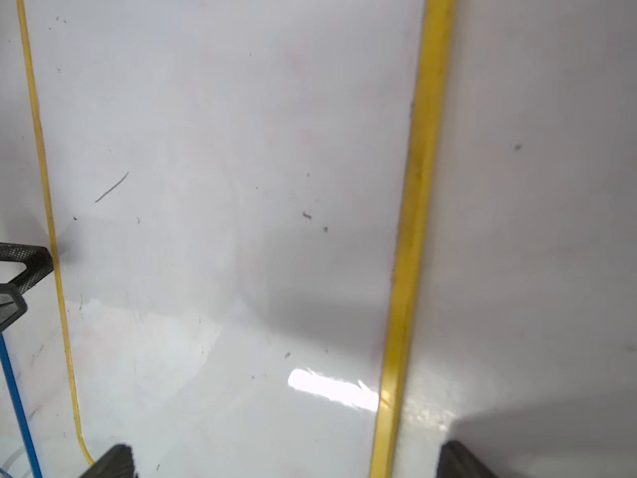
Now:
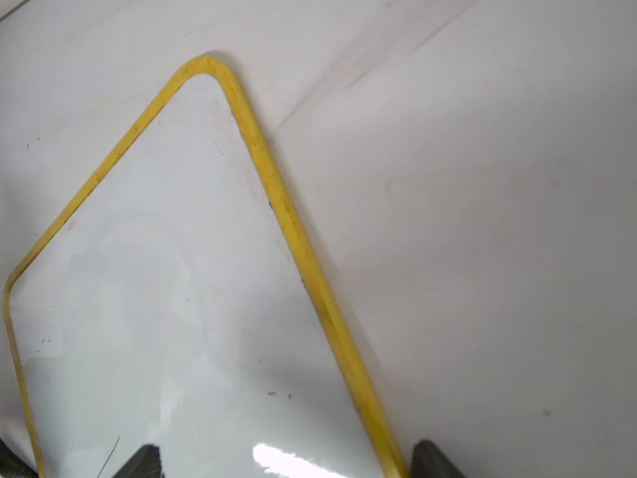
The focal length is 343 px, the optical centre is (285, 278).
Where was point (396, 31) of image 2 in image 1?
out of view
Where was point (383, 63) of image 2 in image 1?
out of view
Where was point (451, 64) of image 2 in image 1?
out of view
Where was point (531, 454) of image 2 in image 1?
[481, 203]
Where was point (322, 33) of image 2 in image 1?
out of view
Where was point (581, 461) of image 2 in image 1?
[530, 195]
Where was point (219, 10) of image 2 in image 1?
out of view
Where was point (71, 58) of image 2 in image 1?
out of view
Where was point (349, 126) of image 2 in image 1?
out of view
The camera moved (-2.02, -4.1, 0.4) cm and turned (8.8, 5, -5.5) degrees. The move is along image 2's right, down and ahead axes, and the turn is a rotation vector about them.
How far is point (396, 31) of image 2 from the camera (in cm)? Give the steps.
Same point in image 1: out of view, so can't triangulate
Estimated depth ≈ 9.8 cm
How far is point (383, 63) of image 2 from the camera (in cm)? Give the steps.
Same point in image 1: out of view, so can't triangulate
Estimated depth ≈ 10.1 cm
